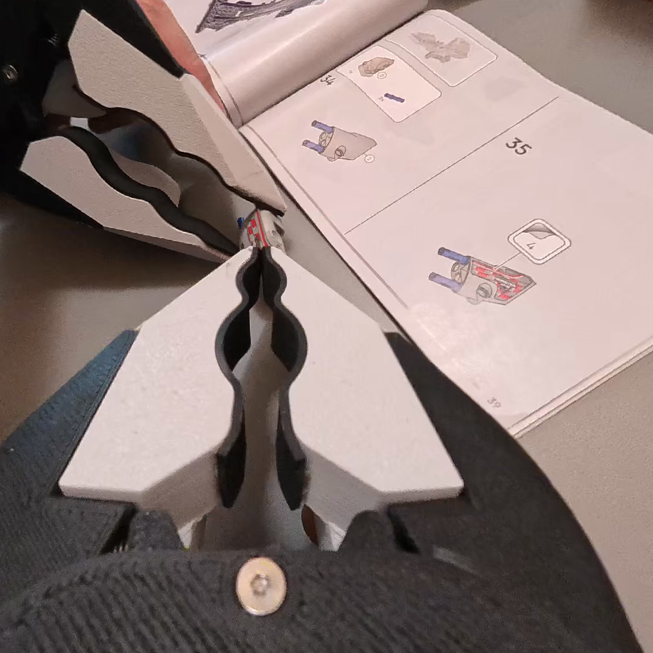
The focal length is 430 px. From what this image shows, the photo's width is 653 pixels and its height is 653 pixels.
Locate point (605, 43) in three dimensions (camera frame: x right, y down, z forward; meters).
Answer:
(0.127, -0.134, 0.210)

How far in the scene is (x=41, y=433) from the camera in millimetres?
67

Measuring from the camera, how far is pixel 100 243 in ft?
0.692

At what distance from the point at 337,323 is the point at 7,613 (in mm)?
74

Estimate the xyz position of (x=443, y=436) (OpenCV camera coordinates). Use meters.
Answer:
(0.019, 0.018, 0.078)

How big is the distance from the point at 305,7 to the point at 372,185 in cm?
11.6

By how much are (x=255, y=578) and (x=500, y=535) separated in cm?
3.4

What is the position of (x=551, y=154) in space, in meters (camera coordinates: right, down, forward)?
(0.092, -0.074, 0.191)

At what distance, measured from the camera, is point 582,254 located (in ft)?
0.565

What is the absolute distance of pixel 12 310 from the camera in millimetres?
202

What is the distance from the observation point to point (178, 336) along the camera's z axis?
0.090m

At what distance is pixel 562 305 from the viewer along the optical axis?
0.544 feet

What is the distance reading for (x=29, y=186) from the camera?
0.518ft

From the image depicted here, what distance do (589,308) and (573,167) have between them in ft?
0.208

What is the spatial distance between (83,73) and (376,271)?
13.6 centimetres

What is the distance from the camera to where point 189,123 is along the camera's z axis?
149mm

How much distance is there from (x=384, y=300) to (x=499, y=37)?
0.527 ft

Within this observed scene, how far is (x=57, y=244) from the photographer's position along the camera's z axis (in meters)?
0.215
